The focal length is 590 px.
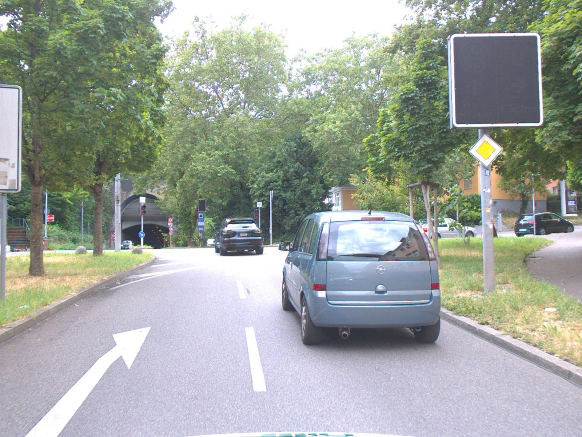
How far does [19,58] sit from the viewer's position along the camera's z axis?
441 inches

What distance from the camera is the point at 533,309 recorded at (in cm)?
807

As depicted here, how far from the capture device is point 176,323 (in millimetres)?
8534

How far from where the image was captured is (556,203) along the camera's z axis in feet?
202

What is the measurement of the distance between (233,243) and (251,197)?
26374 mm

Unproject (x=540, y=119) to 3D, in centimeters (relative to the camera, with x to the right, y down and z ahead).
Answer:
(424, -161, 1008)

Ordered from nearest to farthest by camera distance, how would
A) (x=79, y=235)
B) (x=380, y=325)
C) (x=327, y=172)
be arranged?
(x=380, y=325)
(x=327, y=172)
(x=79, y=235)

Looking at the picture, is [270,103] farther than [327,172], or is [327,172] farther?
[270,103]

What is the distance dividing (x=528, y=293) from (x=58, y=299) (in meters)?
7.66

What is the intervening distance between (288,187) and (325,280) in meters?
42.2

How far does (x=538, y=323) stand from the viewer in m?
7.52

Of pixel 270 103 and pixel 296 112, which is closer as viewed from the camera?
pixel 296 112

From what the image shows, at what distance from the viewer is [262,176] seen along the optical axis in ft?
161

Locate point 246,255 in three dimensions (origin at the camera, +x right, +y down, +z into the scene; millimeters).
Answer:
(-1998, 1586, 26554)

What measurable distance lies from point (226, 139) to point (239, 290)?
156ft

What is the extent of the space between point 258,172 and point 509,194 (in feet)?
83.1

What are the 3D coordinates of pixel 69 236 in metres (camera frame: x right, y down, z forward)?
(-25.09, 1.93, 65.92)

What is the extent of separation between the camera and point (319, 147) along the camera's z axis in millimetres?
49893

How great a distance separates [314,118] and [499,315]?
40.6 meters

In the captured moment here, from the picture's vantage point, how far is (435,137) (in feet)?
49.8

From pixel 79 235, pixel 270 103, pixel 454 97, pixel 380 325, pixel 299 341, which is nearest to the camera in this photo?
pixel 380 325

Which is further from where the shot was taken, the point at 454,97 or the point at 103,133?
the point at 103,133

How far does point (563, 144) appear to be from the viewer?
10.8 meters
